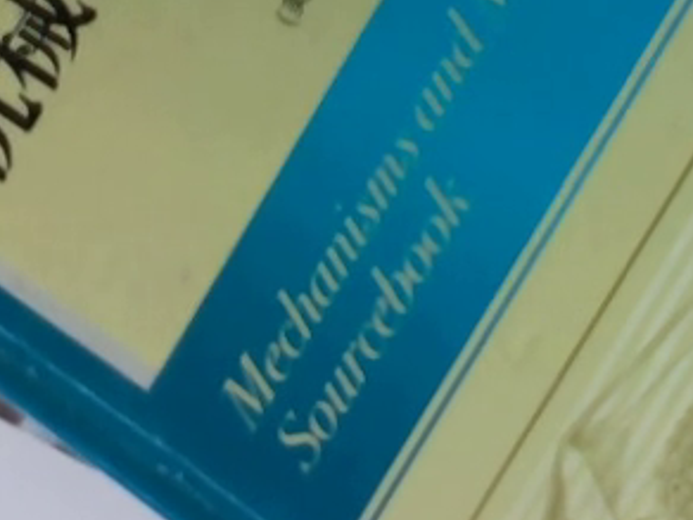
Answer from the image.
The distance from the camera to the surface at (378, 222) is 23.6 cm.
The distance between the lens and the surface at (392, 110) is 23.7 cm.
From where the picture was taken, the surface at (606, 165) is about 22.2 cm away.
